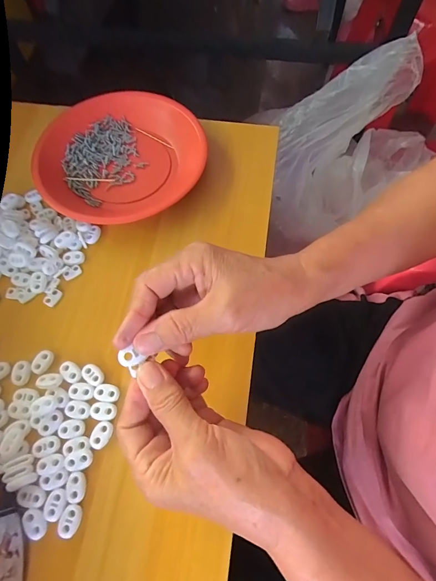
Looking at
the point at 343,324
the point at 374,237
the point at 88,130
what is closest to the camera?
the point at 374,237

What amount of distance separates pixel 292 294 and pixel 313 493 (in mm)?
125

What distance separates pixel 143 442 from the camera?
22.5 centimetres

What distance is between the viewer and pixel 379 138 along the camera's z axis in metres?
0.611

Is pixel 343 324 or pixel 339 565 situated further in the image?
pixel 343 324

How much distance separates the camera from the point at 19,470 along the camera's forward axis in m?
0.277

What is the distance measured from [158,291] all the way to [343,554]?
7.50 inches

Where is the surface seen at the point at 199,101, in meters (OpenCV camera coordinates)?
(-0.066, -0.670, 1.217)

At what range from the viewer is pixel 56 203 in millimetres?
366

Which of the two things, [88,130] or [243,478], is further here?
[88,130]

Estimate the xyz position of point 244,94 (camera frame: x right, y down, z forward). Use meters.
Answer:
(0.091, -0.664, 1.166)

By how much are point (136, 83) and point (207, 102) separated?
0.245 m

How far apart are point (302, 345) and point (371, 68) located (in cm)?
40.5

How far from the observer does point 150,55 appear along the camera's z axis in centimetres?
106.6

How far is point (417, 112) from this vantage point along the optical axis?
3.798 ft

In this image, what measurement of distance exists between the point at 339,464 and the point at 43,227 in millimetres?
417

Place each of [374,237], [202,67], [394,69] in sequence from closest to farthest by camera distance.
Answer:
[374,237] < [394,69] < [202,67]

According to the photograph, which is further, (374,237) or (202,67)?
(202,67)

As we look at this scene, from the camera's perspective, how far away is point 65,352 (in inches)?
12.86

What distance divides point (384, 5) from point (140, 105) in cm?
73.9

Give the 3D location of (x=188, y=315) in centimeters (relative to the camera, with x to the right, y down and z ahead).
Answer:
(-1.9, 1.6, 22.3)

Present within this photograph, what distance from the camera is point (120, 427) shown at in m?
0.230

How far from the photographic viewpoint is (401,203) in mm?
285
